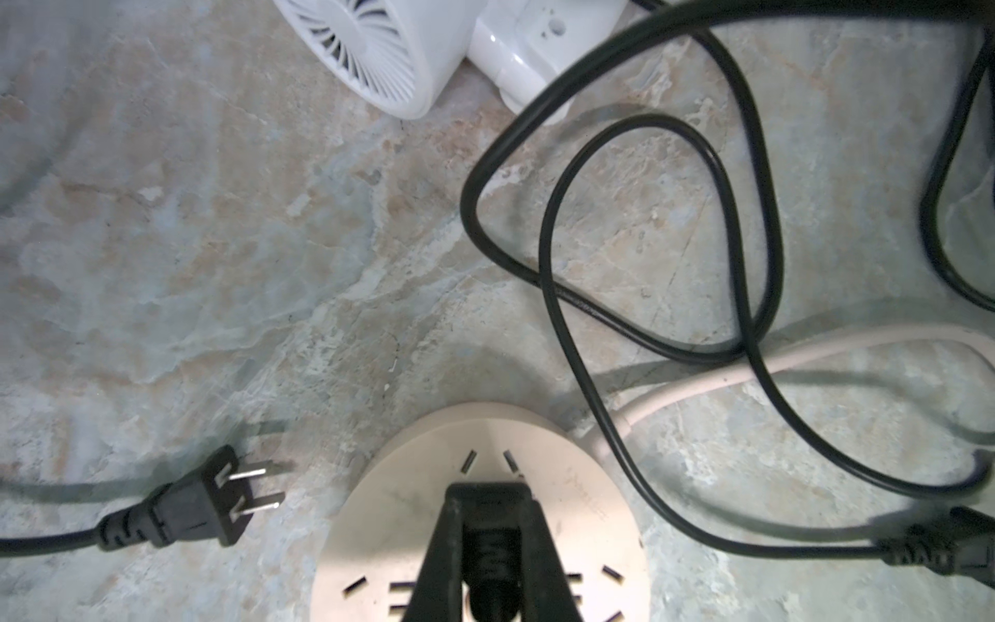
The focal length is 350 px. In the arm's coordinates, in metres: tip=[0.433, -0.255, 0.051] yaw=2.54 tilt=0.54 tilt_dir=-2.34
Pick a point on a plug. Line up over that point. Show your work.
Plug: at (205, 506)
Spot straight below the gripper: (491, 514)
Offset right in the picture ≈ -0.088 m
Offset up in the picture ≈ -0.003 m
Picture right, in the arm's axes = (cos(yaw), sin(yaw)) = (cos(2.54), sin(2.54)) = (-0.824, 0.566)
Picture up, in the arm's axes = (-sin(yaw), cos(yaw)) = (-0.566, -0.824)
Move = offset right * picture right + offset up * picture up = -0.088 * (-0.824, 0.566) + (-0.003) * (-0.566, -0.824) = (0.074, -0.047) m
New position = tip + move = (0.433, -0.255) + (0.074, -0.047) = (0.507, -0.302) m
Length of the move = sqrt(0.074^2 + (-0.047)^2) = 0.088 m
Lined up before the move (within 0.02 m)? 0.088 >= 0.02, so no
